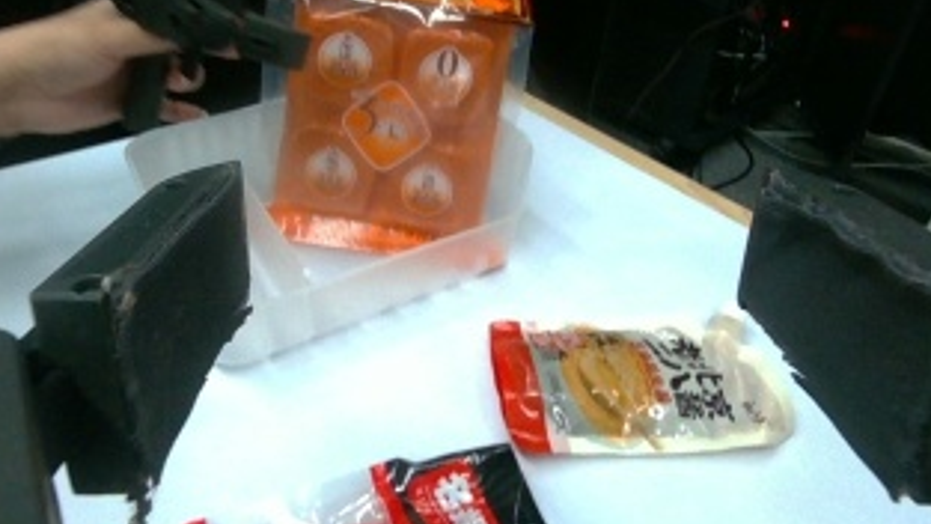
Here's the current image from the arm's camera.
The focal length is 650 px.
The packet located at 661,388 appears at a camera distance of 35.1 centimeters.
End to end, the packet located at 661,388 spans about 16.4 centimeters.
